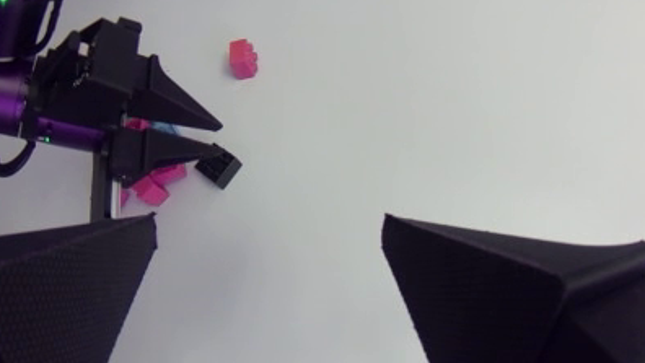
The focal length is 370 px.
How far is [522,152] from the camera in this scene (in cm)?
30.9

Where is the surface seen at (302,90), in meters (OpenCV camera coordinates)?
(-0.020, -0.093, 0.371)

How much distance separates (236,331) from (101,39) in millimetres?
251

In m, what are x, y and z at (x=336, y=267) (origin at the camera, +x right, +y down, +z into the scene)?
(0.013, 0.072, 0.306)

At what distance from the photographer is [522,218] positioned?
0.290 meters

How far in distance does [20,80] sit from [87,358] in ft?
0.602

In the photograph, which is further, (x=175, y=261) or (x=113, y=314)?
(x=175, y=261)

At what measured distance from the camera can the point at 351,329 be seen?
286mm

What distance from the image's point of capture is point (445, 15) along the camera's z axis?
375 millimetres

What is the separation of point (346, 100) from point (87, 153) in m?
0.322

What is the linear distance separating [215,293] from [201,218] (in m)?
0.074

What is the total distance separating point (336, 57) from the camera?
1.245 ft

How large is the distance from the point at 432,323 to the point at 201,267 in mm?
276

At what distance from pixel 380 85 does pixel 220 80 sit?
178 millimetres

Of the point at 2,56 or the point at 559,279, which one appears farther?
the point at 2,56

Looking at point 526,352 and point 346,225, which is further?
point 346,225

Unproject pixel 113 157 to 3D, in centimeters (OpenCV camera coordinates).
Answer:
(-13.1, -1.2, 20.7)

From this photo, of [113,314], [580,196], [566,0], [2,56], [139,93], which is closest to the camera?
[113,314]

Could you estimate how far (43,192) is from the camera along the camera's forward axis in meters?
0.388

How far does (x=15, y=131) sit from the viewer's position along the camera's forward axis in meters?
0.170

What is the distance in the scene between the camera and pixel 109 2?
20.12 inches

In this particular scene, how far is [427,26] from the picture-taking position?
1.226ft

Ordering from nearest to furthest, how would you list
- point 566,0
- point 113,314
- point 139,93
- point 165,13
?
1. point 113,314
2. point 139,93
3. point 566,0
4. point 165,13
